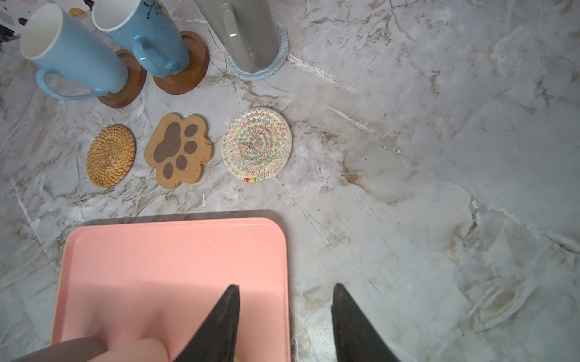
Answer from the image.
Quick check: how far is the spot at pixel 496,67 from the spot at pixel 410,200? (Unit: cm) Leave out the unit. 18.0
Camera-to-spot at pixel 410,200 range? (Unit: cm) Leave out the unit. 24.0
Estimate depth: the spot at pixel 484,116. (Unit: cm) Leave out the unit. 23.5
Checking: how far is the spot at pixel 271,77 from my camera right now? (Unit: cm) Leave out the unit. 31.3
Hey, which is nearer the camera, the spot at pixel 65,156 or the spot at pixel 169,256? spot at pixel 169,256
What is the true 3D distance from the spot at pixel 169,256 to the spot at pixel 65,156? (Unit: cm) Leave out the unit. 31.0
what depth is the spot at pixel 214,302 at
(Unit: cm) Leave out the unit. 27.2
